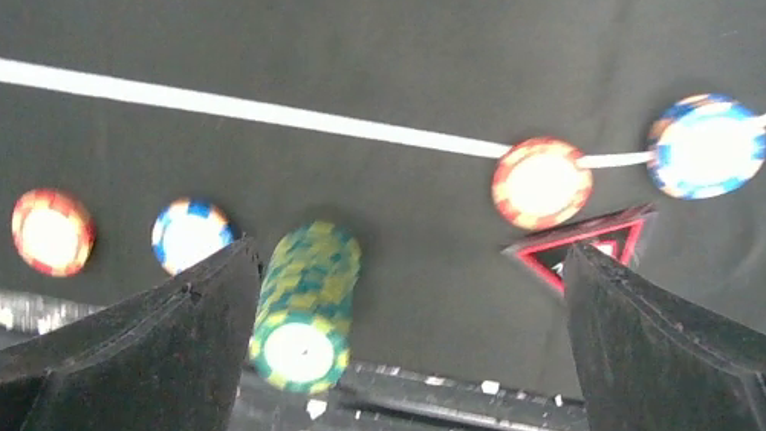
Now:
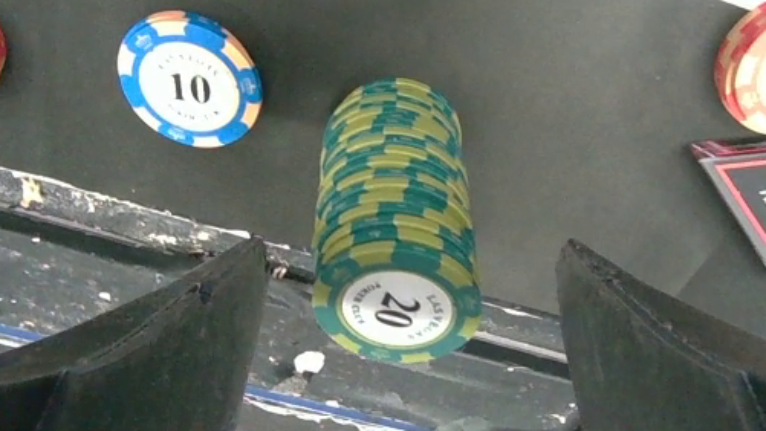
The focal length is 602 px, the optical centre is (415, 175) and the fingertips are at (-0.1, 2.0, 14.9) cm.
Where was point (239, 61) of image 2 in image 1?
[220, 221]
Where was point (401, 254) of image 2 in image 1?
[288, 318]
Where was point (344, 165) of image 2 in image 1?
[270, 276]
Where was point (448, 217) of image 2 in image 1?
[322, 295]
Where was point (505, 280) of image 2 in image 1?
[420, 354]
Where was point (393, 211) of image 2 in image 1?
[289, 294]
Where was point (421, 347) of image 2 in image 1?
[318, 379]
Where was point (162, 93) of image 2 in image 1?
[177, 248]
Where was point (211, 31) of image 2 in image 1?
[204, 206]
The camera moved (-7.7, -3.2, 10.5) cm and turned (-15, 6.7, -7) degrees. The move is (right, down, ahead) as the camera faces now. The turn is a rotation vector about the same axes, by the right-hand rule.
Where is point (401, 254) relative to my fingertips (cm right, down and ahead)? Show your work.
Same point in image 1: (288, 318)
Lens distortion: small
Without the rotation = (288, 318) rotated by (15, -6.7, 7) degrees = (209, 139)
Disparity in x = 209 − 401 = -192 px
Pixels from centre = 209 − 415 = -206 px
Depth = (focal length × move right − pixels from centre × move ahead) ÷ disparity = (602 × (-7.7) − (-206) × 10.5) ÷ (-192) = (-4635.4 − (-2163)) ÷ (-192) = -2472.4 ÷ (-192) = 12.9 cm
Right of the camera = (x − centre x) × depth ÷ focal length = (401 − 415) × 12.9 ÷ 602 = -0.3 cm
Down from the camera = (y − centre y) × depth ÷ focal length = (254 − 175) × 12.9 ÷ 602 = 1.7 cm
Offset = (right, down, depth) − fingertips = (-0.3, 1.7, 12.9) − (-0.1, 2.0, 14.9) = (-0.2, -0.3, -2.0) cm
Between the fingers? maybe
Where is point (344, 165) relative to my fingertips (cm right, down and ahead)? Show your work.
Same point in image 1: (270, 276)
Lens distortion: small
Without the rotation = (270, 276) rotated by (15, -6.7, 7) degrees = (192, 95)
Disparity in x = 192 − 344 = -152 px
Pixels from centre = 192 − 415 = -223 px
Depth = (focal length × move right − pixels from centre × move ahead) ÷ disparity = (602 × (-7.7) − (-223) × 10.5) ÷ (-152) = (-4635.4 − (-2341.5)) ÷ (-152) = -2293.9 ÷ (-152) = 15.1 cm
Right of the camera = (x − centre x) × depth ÷ focal length = (344 − 415) × 15.1 ÷ 602 = -1.8 cm
Down from the camera = (y − centre y) × depth ÷ focal length = (165 − 175) × 15.1 ÷ 602 = -0.3 cm
Offset = (right, down, depth) − fingertips = (-1.8, -0.3, 15.1) − (-0.1, 2.0, 14.9) = (-1.7, -2.3, 0.2) cm
Between the fingers? no
